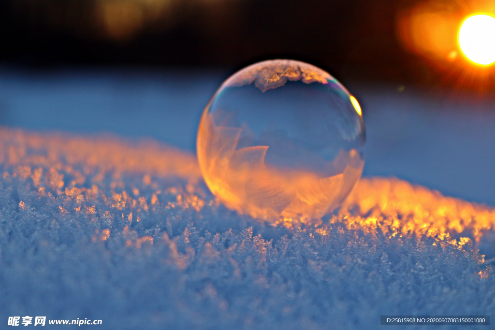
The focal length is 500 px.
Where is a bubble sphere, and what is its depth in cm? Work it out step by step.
Pixel: (281, 141)
Opposite edges: (198, 141), (364, 141)
Size in the image = 364 - 198 = 166 px
Real size ≈ 4.5 cm
Depth = focal length · real size / size in the image = 500 · 4.5 / 166 = 13.6 cm
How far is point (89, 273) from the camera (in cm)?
10.9
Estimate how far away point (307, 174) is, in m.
0.14
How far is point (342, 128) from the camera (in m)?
0.14
